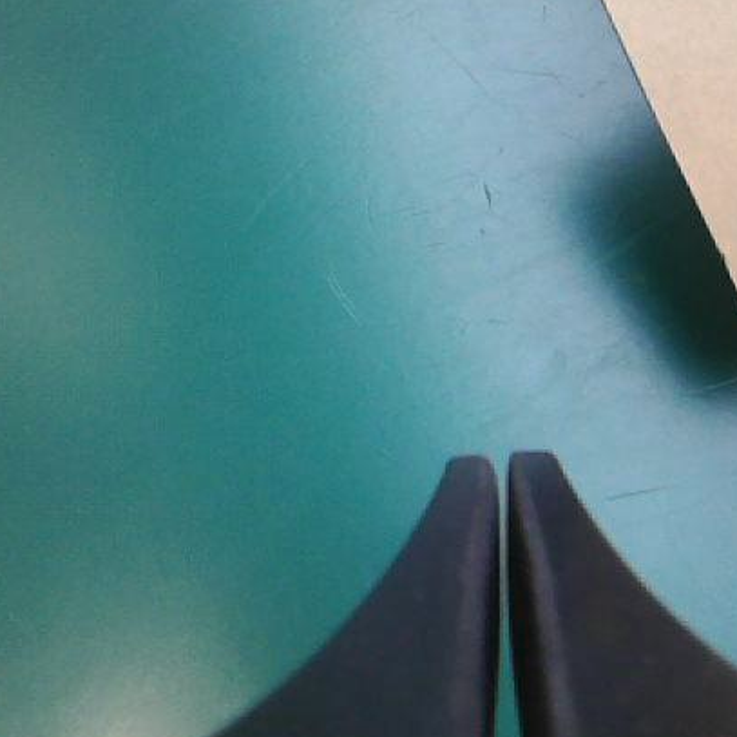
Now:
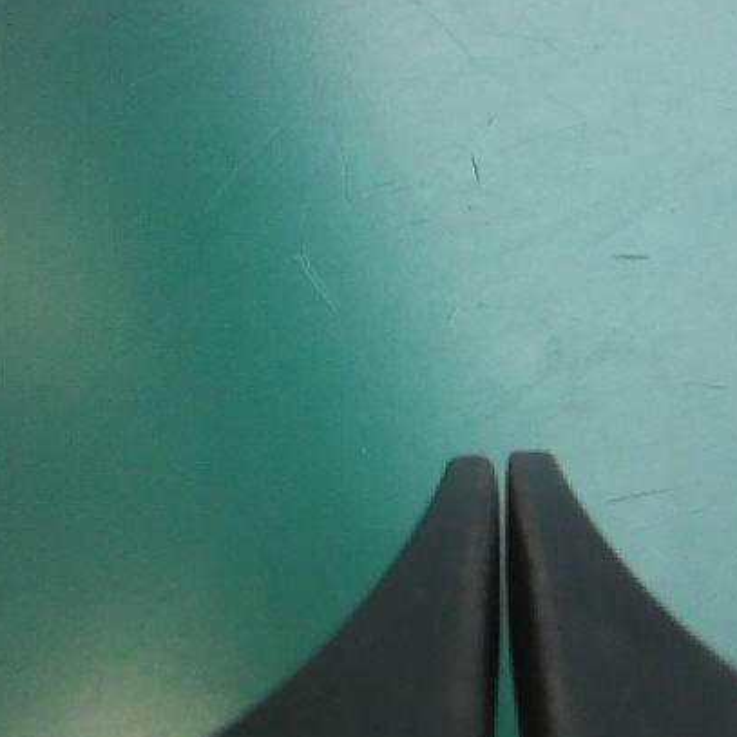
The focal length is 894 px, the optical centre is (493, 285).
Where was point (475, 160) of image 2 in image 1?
[487, 187]
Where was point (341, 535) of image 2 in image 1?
[365, 528]
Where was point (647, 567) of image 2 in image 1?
[641, 560]
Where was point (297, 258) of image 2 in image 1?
[325, 276]
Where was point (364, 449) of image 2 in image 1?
[386, 452]
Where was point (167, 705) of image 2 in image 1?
[210, 680]
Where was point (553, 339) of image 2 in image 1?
[557, 352]
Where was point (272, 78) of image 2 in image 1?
[301, 110]
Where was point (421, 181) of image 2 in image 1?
[437, 206]
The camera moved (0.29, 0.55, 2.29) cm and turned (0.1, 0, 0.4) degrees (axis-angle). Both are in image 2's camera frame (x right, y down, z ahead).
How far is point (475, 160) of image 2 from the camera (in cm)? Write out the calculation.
Same point in image 1: (487, 187)
Lens distortion: small
Without the rotation = (487, 187) rotated by (-0.1, 0, -0.4) degrees = (486, 189)
Disparity in y = 189 - 160 = 29 px
Pixels from centre = 189 - 285 = -96 px
Depth = (focal length · move down - pixels from centre · move ahead) / disparity = (894 · 0.55 - (-96) · 2.29) / 29 = (491.7 - (-219.84)) / 29 = 711.54 / 29 = 24.5 cm
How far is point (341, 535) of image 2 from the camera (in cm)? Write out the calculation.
Same point in image 1: (365, 528)
Lens distortion: small
Without the rotation = (365, 528) rotated by (-0.1, 0, -0.4) degrees = (367, 531)
Disparity in x = 367 - 341 = 26 px
Pixels from centre = 367 - 493 = -126 px
Depth = (focal length · move right - pixels from centre · move ahead) / disparity = (894 · 0.29 - (-126) · 2.29) / 26 = (259.26 - (-288.54)) / 26 = 547.8 / 26 = 21.1 cm
